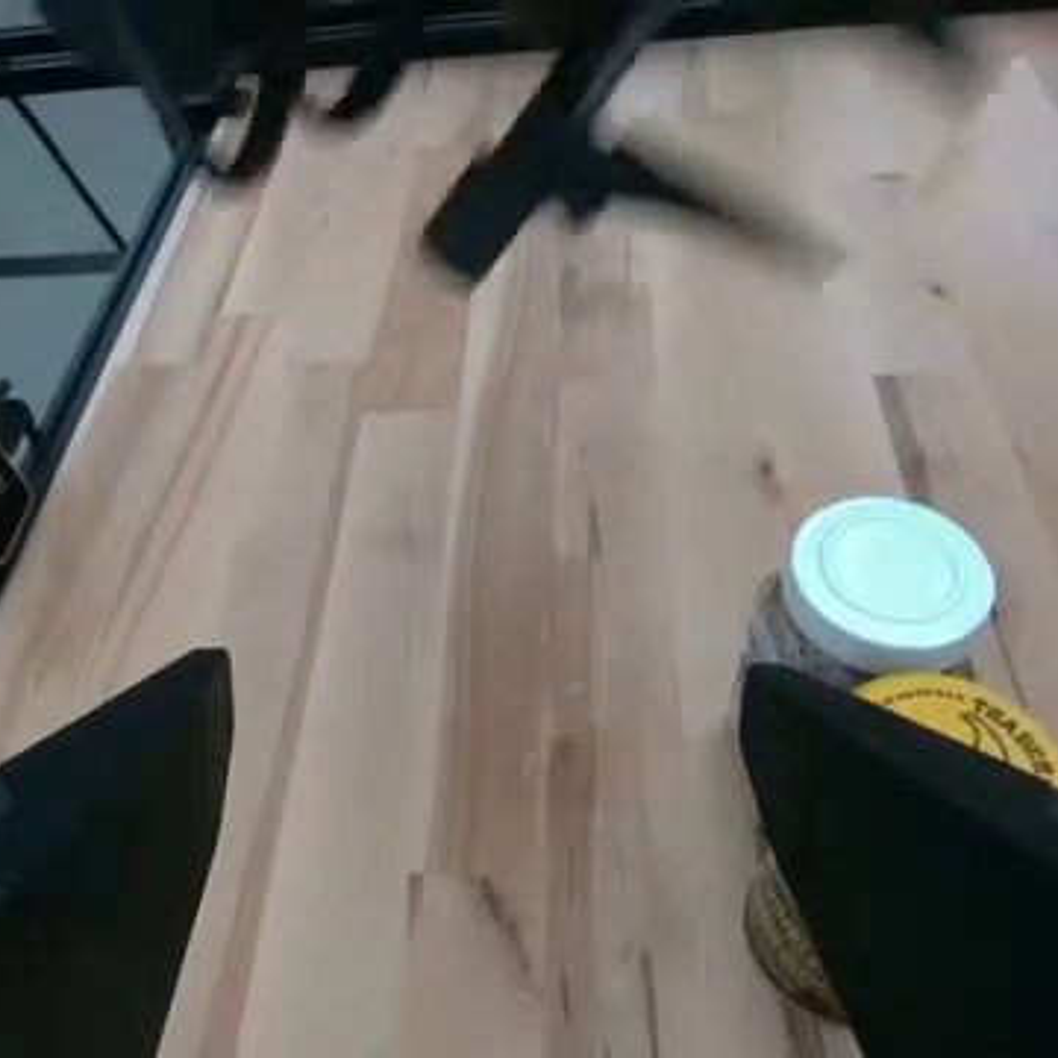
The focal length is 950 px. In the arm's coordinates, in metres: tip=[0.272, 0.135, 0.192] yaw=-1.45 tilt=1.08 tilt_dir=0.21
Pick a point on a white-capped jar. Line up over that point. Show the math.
White-capped jar: pixel (891, 589)
Spot straight below the gripper: below the image
Offset right in the image ≈ 0.087 m
Offset up in the image ≈ 0.076 m
Image right, in the arm's axes = (cos(yaw), sin(yaw)) = (cos(-1.45), sin(-1.45)) = (0.121, -0.993)
Image up, in the arm's axes = (-sin(yaw), cos(yaw)) = (0.993, 0.121)
Move = offset right × image right + offset up × image up = 0.087 × (0.121, -0.993) + 0.076 × (0.993, 0.121) = (0.086, -0.077) m
Goal = tip + move = (0.272, 0.135) + (0.086, -0.077) = (0.358, 0.058) m
Length of the move = √(0.086² + (-0.077)²) = 0.115 m
Lined up to begin with (within 0.02 m)? 0.115 ≥ 0.02, so no
